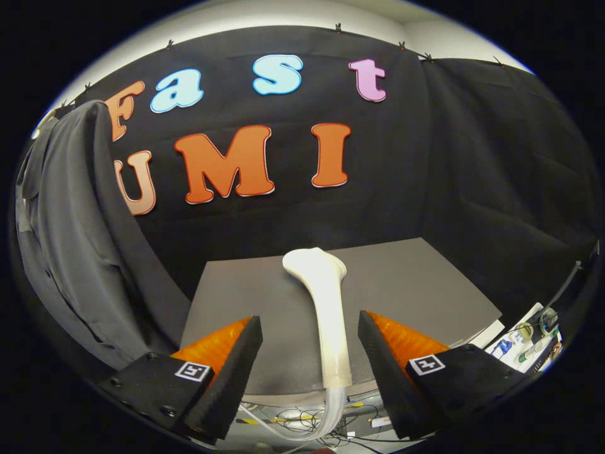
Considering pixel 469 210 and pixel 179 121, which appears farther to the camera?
pixel 469 210

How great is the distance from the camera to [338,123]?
797 millimetres

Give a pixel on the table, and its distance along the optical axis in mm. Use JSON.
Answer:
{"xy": [416, 284], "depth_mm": 354}

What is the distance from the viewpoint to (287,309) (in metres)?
0.313

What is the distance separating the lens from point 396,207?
1073 mm

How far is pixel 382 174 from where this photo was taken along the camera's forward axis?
3.172 feet

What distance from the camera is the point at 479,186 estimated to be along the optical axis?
2.334ft

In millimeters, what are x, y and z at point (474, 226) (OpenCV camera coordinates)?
(866, -14, 778)

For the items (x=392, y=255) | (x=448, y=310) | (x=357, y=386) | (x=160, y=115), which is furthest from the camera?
(x=160, y=115)

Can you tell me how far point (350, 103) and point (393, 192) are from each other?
576mm

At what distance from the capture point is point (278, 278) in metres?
0.379

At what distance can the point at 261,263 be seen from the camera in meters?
0.415

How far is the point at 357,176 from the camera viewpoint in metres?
0.946

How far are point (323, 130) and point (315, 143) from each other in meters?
0.079

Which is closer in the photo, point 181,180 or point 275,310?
point 275,310

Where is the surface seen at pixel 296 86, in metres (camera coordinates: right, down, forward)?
(-0.030, -0.674, 0.666)

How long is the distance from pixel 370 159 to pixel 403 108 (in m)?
0.402

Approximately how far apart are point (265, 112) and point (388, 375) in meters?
0.896
